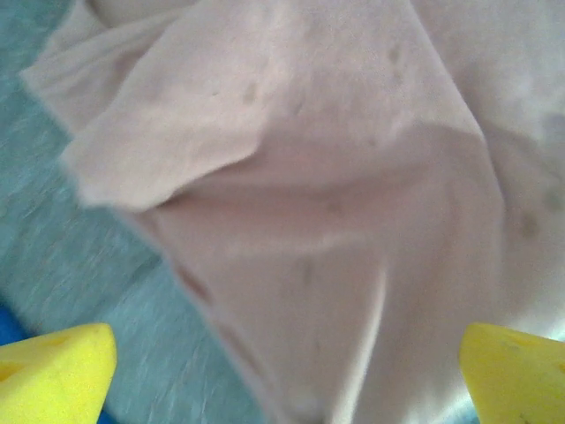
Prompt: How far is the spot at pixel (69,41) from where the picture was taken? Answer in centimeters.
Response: 15.0 cm

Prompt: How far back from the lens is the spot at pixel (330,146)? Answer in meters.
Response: 0.137 m

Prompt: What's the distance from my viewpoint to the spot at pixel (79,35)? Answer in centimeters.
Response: 14.9 cm

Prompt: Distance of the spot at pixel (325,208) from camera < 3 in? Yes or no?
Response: no

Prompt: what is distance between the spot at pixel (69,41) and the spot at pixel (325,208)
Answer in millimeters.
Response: 133 mm

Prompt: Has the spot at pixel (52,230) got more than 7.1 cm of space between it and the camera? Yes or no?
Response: yes

